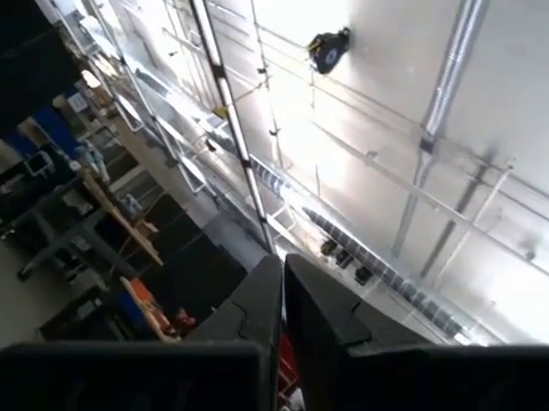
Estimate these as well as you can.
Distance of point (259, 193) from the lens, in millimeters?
about 4104 mm

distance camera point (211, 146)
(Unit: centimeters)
about 448.1 cm

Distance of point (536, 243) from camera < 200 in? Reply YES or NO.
YES

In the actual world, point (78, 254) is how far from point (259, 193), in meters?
about 1.920 m

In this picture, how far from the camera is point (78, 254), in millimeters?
about 2973 mm

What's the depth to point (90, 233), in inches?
about 111.9 in

